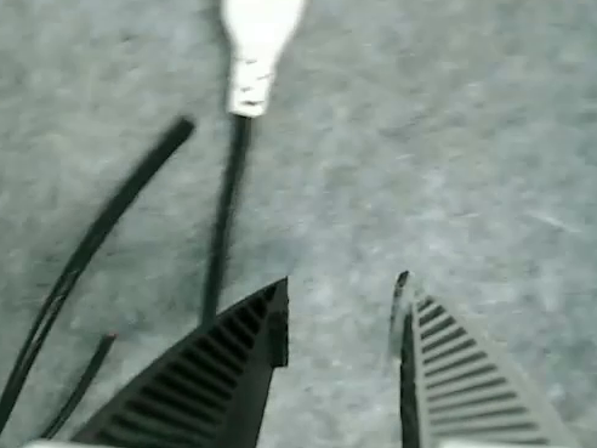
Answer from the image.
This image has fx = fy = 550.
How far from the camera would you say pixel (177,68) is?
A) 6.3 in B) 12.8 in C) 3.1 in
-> A)
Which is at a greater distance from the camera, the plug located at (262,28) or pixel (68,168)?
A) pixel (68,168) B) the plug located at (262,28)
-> A)
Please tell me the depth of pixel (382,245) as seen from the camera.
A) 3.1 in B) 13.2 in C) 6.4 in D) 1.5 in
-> C)
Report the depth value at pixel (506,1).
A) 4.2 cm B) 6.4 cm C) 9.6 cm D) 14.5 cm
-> D)
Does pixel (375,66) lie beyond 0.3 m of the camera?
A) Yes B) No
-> B)
